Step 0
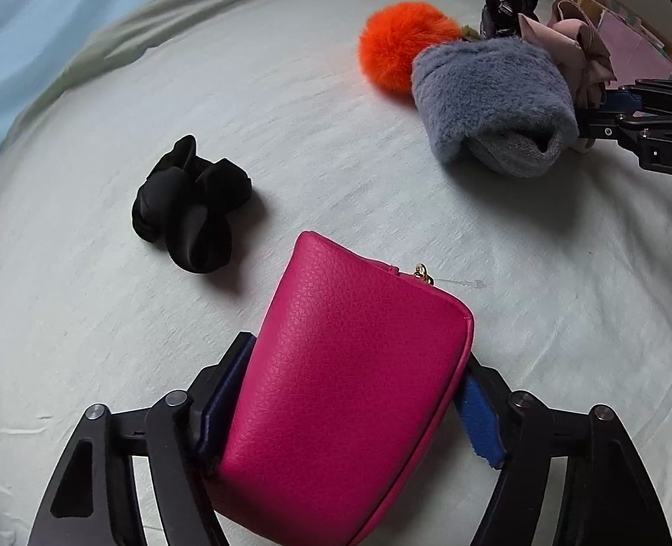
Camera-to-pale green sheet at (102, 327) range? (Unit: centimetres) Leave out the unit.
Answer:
12.4
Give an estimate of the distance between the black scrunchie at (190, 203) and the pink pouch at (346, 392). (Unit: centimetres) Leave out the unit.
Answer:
9.5
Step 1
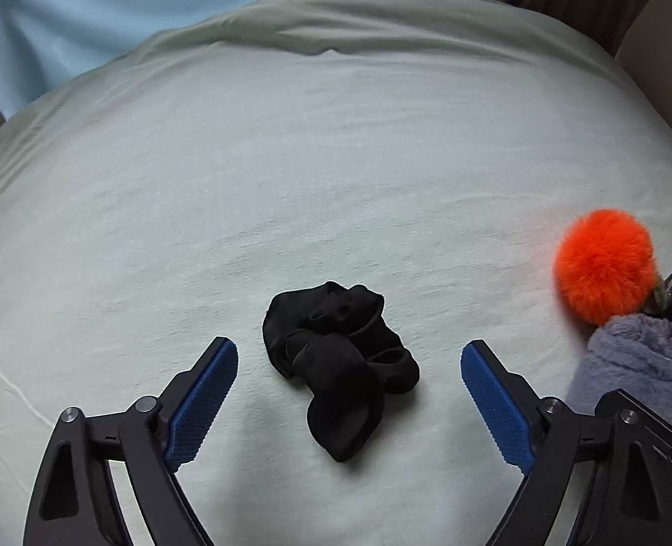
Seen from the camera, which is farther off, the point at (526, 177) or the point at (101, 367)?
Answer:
point at (526, 177)
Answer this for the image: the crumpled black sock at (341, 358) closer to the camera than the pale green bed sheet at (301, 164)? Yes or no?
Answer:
Yes.
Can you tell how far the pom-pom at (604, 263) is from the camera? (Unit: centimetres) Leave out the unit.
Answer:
11.9
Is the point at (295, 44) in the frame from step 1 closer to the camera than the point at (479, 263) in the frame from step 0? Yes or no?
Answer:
No.
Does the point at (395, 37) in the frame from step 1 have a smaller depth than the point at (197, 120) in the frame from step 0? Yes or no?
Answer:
No.
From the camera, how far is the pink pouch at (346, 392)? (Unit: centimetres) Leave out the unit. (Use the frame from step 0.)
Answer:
7.8
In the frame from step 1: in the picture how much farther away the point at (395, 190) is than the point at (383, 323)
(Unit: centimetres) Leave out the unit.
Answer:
5.6
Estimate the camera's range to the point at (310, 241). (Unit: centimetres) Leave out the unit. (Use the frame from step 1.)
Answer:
16.4
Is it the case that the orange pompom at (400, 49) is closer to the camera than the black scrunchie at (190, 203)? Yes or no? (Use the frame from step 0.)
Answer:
No.
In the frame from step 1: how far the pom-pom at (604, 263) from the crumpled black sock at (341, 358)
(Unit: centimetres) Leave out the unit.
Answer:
14.8
